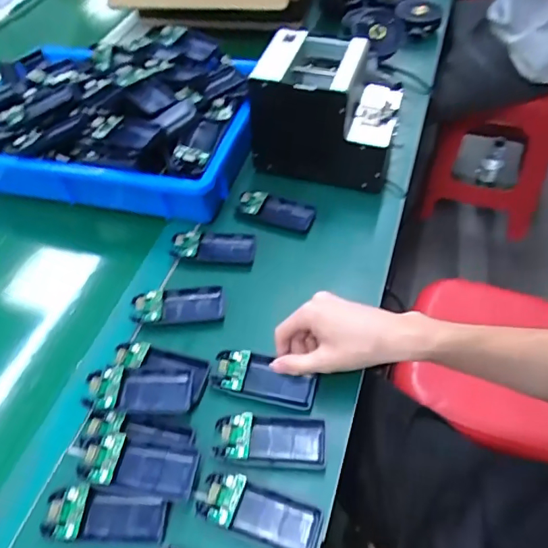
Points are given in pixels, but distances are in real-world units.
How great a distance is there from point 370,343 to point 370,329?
0.041 feet

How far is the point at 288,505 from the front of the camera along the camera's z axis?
40.5cm

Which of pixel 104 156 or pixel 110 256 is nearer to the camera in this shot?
pixel 104 156

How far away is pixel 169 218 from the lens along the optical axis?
0.626m

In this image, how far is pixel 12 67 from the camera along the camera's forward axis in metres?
0.717

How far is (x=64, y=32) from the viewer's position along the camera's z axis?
123.3cm

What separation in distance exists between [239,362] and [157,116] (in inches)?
12.75

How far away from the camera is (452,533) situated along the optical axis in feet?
1.622

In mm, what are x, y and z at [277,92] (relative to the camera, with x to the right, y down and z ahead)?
(4, -216, 564)

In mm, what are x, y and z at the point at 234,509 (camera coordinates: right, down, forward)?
(-33, 198, 399)

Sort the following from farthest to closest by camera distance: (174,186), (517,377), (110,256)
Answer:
(110,256) → (174,186) → (517,377)

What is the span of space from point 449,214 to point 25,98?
1.247 metres

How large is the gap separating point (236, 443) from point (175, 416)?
0.065 meters

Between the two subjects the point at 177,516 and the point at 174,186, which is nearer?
the point at 177,516

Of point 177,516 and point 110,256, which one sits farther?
point 110,256

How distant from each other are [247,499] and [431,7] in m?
0.932

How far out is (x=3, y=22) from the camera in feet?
3.893

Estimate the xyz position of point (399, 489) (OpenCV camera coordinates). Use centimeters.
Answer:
(15.6, 26.8, 59.0)

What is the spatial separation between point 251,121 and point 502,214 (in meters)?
1.258

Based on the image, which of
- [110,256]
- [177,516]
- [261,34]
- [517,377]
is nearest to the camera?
[177,516]

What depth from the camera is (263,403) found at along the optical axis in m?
0.462

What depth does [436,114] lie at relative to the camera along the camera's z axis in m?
1.122

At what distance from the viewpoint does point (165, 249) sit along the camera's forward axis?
598 millimetres
